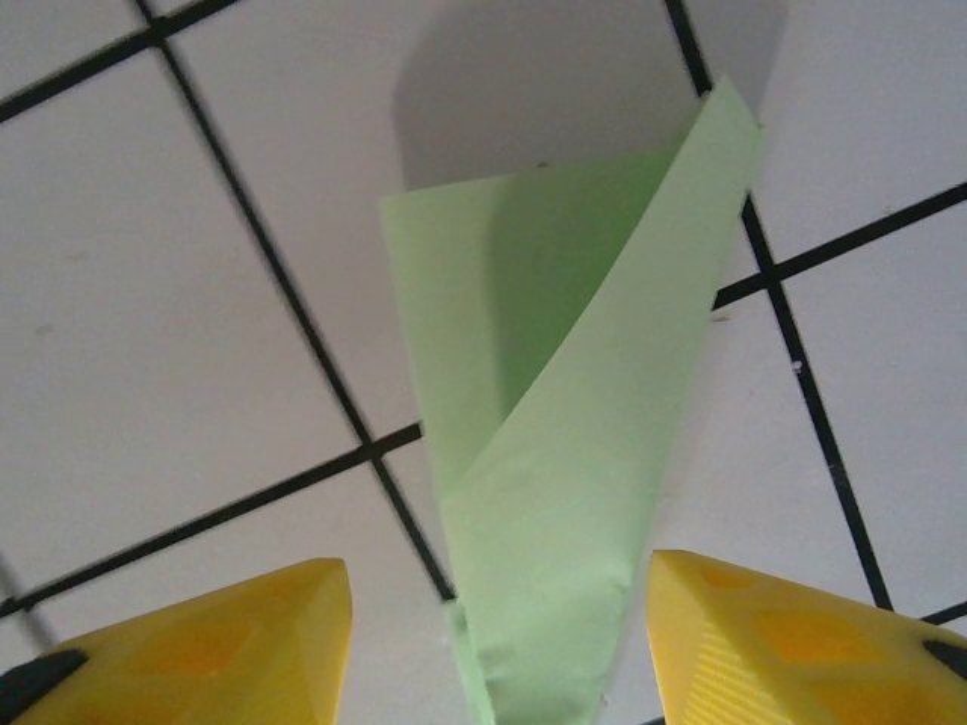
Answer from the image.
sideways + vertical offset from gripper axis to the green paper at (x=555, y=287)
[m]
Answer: right: 0.014 metres / up: 0.029 metres
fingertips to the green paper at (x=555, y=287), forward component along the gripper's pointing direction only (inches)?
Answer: roughly 2.4 inches
